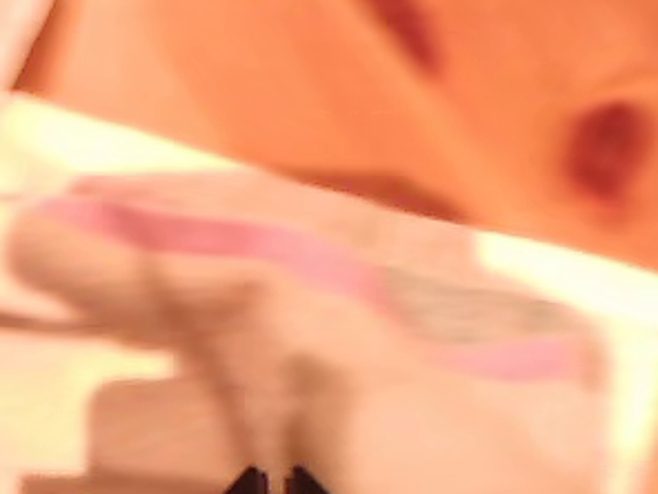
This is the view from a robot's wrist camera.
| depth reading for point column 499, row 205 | 231 mm |
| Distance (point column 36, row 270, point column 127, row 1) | 72 mm |
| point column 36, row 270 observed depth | 226 mm |
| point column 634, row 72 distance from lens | 236 mm |
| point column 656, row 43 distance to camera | 237 mm |
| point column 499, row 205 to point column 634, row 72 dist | 43 mm |
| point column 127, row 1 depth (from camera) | 250 mm |
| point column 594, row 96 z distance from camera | 235 mm |
